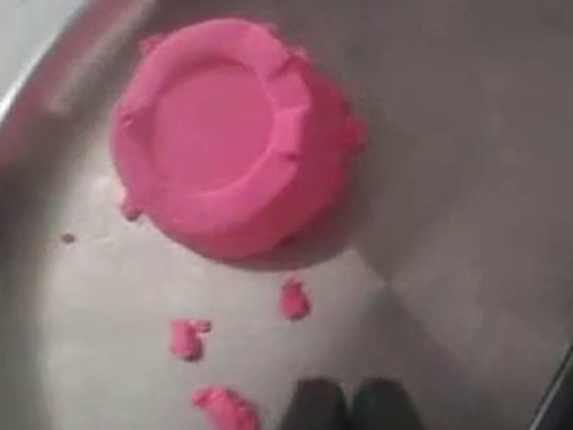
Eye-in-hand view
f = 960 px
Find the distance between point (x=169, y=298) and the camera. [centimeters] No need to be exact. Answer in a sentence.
The range from the camera to point (x=169, y=298) is 28 cm.
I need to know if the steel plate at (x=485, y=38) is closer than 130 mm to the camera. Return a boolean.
False
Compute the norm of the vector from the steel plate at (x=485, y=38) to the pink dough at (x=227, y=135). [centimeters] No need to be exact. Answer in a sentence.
Going straight from the steel plate at (x=485, y=38) to the pink dough at (x=227, y=135) covers 9 cm.
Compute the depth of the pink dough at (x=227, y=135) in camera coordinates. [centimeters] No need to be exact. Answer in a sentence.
The pink dough at (x=227, y=135) appears at a camera distance of 26 cm.
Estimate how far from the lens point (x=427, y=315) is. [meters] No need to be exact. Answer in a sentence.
The distance between the lens and point (x=427, y=315) is 0.26 m.
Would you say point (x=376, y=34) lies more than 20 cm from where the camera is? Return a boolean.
True
